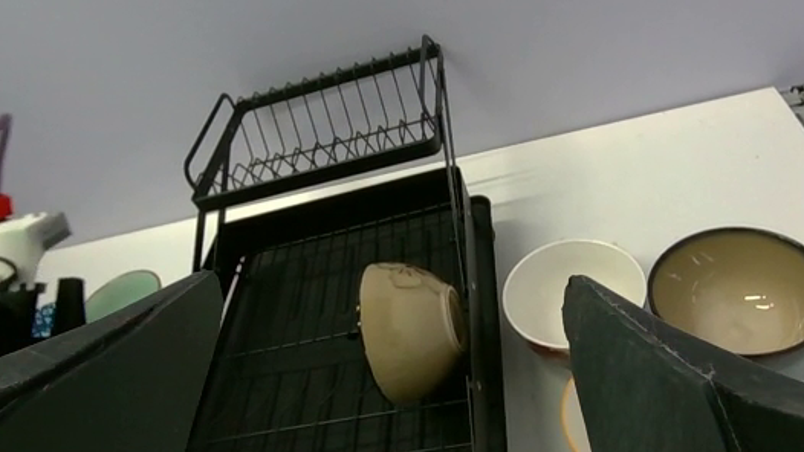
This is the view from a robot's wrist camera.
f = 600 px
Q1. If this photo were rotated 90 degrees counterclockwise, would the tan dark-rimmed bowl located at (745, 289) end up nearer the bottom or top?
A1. top

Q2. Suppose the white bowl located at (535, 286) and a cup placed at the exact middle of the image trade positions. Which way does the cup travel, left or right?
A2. right

